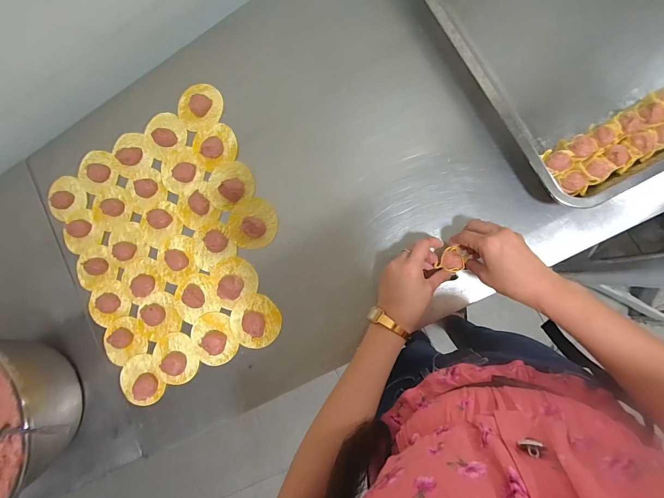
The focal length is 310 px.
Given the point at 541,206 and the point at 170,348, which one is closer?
the point at 541,206

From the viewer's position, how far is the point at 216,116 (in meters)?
0.527

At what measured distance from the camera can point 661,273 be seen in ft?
2.477

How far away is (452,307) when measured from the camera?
17.38 inches

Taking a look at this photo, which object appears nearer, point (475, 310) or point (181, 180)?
point (181, 180)

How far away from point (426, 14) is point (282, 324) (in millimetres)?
505

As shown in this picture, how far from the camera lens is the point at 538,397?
0.282m

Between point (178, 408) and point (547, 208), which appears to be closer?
point (547, 208)

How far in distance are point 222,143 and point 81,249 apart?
0.326m

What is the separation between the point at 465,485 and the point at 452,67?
0.493 meters

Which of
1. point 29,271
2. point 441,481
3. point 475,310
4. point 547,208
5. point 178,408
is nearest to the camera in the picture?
point 441,481

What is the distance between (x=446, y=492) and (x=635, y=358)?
233 millimetres

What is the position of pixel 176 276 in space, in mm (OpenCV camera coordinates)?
(-266, 47, 530)

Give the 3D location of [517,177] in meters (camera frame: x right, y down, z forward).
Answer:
(0.261, -0.101, 0.436)

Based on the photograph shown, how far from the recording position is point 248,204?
50.5 centimetres

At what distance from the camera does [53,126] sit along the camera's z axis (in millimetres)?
856

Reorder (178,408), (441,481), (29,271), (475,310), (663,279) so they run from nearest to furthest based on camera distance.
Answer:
(441,481), (178,408), (29,271), (663,279), (475,310)

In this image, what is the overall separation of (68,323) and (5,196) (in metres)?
0.341

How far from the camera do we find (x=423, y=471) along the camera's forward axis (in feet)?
0.620

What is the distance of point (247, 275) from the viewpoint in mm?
504

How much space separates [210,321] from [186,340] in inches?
2.08

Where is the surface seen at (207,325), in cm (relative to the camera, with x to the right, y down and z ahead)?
(-20.6, 12.7, 51.4)

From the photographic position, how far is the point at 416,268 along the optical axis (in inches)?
15.19
